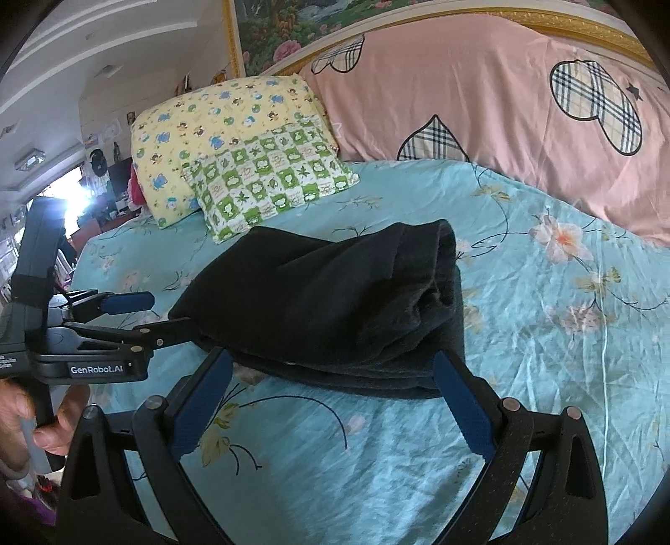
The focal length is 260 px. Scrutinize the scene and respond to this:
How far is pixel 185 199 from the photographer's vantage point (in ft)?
1.68

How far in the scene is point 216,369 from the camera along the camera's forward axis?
0.09 meters

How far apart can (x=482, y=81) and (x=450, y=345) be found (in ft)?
1.51

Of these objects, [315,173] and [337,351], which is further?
[315,173]

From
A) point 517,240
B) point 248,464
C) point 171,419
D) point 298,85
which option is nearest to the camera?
point 171,419

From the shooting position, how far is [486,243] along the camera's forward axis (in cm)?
29.6

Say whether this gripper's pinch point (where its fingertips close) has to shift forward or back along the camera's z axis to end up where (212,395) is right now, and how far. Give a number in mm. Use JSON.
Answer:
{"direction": "back", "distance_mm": 45}

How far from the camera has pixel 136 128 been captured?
17.09 inches

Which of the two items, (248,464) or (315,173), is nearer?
(248,464)

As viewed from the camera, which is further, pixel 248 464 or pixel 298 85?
pixel 298 85

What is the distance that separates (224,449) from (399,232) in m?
0.21

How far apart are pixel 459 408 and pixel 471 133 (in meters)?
0.48

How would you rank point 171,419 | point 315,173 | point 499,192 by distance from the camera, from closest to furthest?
point 171,419 → point 499,192 → point 315,173

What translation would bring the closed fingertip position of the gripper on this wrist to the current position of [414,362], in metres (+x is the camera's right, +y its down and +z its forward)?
(0.050, 0.017, 0.019)

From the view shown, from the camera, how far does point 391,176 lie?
49.4 cm

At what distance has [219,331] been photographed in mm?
191

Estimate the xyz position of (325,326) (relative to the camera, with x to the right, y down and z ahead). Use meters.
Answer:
(-0.005, 0.033, 0.166)

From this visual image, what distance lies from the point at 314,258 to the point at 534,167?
0.43 m

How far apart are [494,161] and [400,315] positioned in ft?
1.38

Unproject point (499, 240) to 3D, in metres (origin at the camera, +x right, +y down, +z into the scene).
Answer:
(0.227, -0.048, 0.295)

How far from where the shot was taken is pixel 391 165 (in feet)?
1.67

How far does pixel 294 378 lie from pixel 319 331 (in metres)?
0.05

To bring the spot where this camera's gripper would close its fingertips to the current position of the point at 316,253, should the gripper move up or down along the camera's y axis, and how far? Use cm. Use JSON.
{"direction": "up", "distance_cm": 5.5}

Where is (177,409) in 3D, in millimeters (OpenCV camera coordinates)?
(-49, 42, 62)

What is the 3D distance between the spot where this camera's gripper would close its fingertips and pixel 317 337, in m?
0.04

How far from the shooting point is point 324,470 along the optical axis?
0.429 feet

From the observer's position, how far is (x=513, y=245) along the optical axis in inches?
11.01
